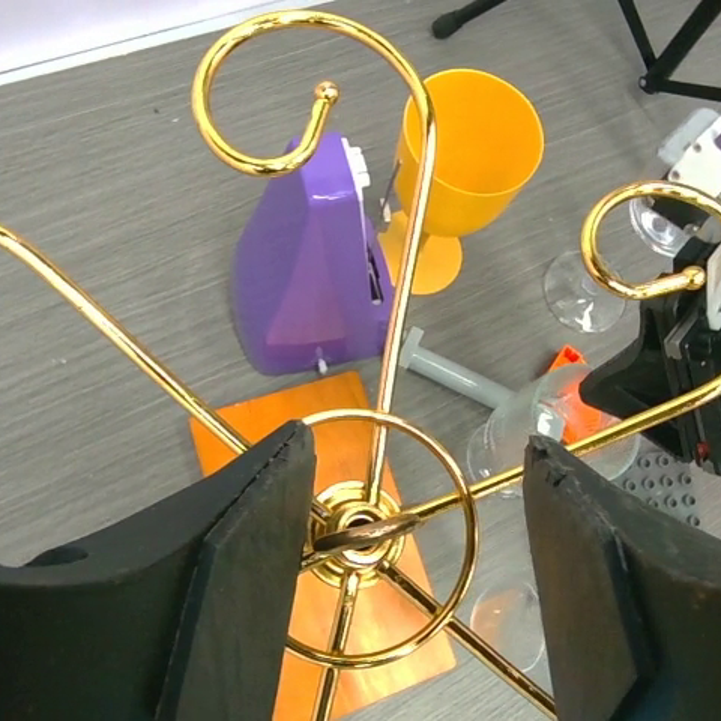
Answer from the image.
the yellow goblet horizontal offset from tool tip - right: 0.044 m
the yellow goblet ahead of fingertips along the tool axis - 0.279 m
